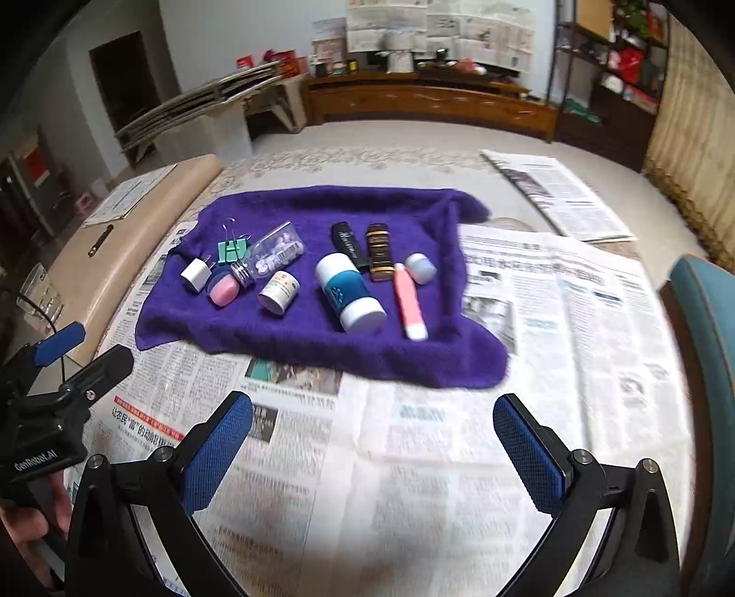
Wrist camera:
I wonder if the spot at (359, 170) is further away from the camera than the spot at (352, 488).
yes
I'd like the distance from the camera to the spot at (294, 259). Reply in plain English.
That's 29.7 cm.
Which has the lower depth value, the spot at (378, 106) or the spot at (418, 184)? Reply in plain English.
The spot at (418, 184) is closer to the camera.
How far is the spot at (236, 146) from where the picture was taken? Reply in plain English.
Looks like 130.1 cm.
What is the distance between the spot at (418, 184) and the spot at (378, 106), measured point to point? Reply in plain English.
It comes to 173.6 cm.
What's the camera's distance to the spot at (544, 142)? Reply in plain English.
I'd estimate 150.6 cm.
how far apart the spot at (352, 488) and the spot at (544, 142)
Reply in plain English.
That's roughly 229.9 cm.
